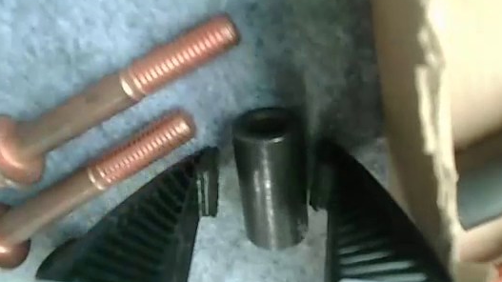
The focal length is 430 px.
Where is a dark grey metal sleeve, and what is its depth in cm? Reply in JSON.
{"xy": [269, 135], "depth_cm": 10.0}
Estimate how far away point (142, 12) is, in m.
0.104
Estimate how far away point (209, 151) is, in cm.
11.4
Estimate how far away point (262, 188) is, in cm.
10.4
